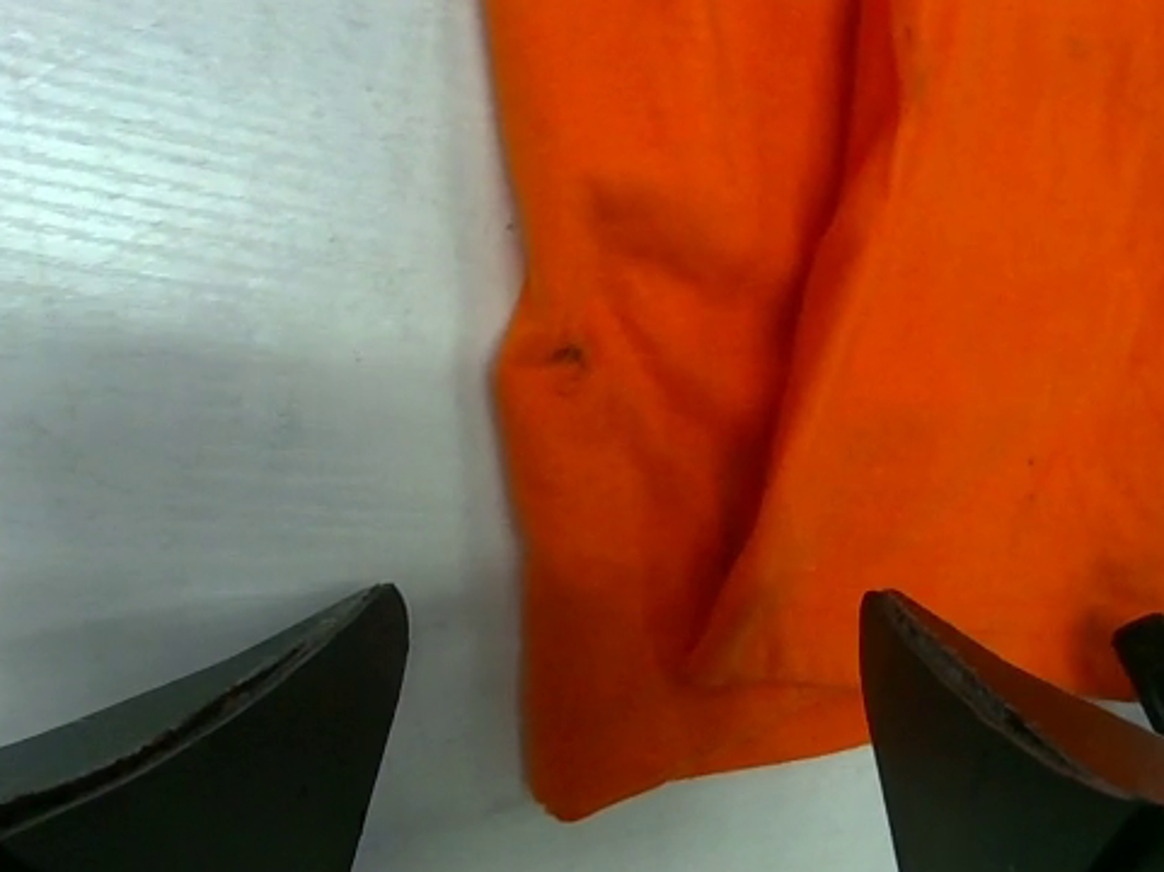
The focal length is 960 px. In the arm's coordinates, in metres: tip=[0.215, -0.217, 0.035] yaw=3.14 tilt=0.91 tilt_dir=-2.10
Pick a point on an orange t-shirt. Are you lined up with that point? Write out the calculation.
Orange t-shirt: at (860, 267)
Where the gripper would land, going straight down: (593, 589)
Gap right in the image ≈ 0.052 m
Gap up in the image ≈ 0.055 m
Image right, in the arm's axes = (cos(yaw), sin(yaw)) = (cos(3.14), sin(3.14)) = (-1.000, 0.002)
Image up, in the arm's axes = (-sin(yaw), cos(yaw)) = (-0.002, -1.000)
Move = gap right × image right + gap up × image up = 0.052 × (-1.000, 0.002) + 0.055 × (-0.002, -1.000) = (-0.052, -0.055) m
Target = tip + move = (0.215, -0.217) + (-0.052, -0.055) = (0.163, -0.272) m
Length of the move = √((-0.052)² + (-0.055)²) = 0.076 m
Lined up (within 0.02 m)? 0.076 ≥ 0.02, so no
